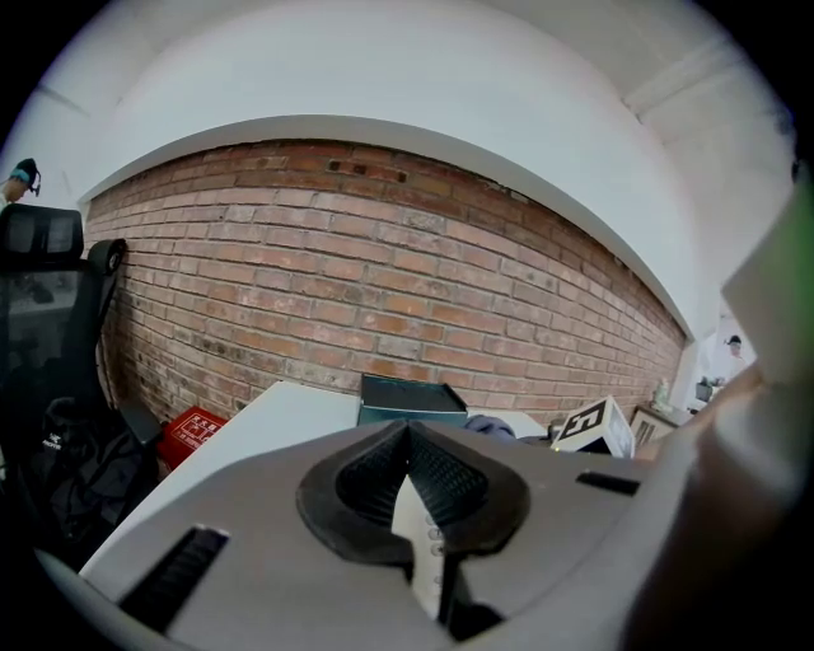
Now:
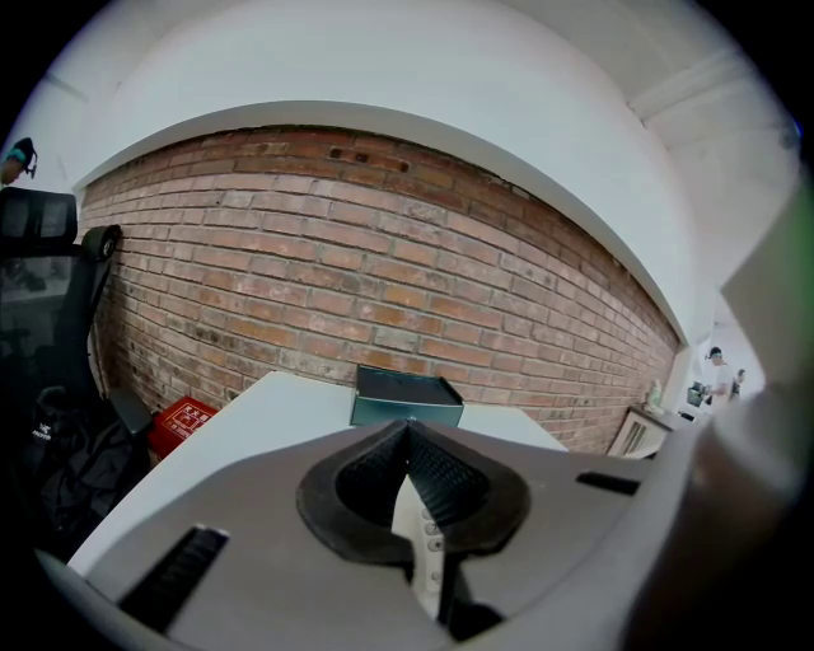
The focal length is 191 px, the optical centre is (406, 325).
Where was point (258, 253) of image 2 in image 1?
[262, 266]
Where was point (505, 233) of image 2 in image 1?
[504, 238]
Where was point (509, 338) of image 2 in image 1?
[512, 343]
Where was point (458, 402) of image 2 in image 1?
[462, 408]
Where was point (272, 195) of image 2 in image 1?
[274, 209]
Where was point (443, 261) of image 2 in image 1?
[443, 269]
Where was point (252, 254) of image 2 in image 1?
[256, 268]
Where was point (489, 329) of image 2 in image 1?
[491, 335]
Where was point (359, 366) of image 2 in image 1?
[363, 375]
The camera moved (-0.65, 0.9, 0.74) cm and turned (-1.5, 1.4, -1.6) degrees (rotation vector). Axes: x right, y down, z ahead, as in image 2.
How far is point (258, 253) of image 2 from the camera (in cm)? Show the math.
Same point in image 1: (262, 266)
Lens distortion: too large to triangulate
Depth: about 42.9 cm
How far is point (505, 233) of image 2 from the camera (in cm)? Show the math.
Same point in image 1: (504, 238)
Lens distortion: too large to triangulate
Depth: about 50.7 cm
